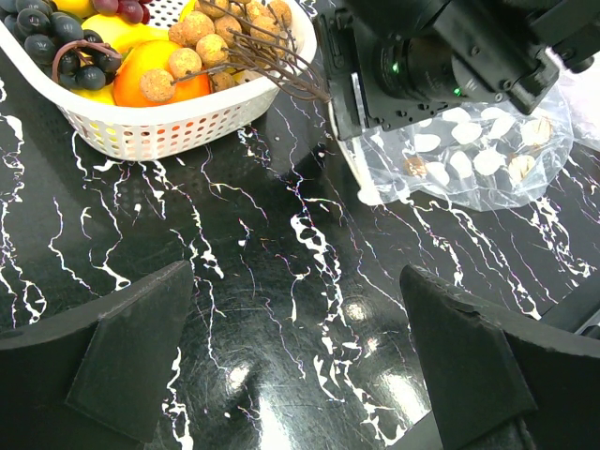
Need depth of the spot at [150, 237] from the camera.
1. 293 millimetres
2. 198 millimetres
1
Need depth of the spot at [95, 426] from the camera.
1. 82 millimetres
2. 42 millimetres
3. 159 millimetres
1
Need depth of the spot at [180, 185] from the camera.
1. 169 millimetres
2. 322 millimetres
2
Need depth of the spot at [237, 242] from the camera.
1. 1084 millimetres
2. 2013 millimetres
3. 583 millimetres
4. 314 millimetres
4
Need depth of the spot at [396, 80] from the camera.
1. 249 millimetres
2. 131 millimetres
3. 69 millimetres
1
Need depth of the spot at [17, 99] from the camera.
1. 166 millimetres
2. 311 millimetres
2
